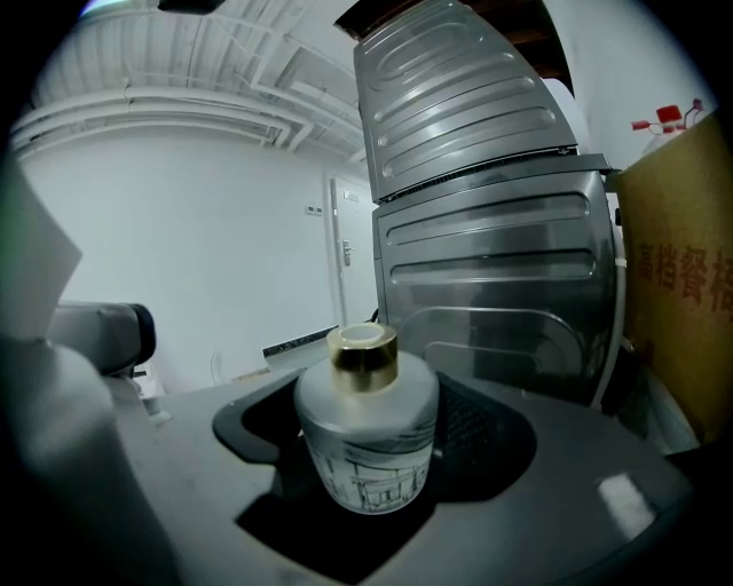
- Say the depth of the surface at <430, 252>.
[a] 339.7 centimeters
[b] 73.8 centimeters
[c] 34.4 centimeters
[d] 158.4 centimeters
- [c] 34.4 centimeters
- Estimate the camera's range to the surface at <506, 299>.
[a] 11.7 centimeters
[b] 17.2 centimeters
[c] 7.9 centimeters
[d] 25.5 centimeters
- [d] 25.5 centimeters
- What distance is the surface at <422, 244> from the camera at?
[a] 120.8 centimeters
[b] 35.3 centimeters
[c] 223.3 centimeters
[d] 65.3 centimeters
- [b] 35.3 centimeters
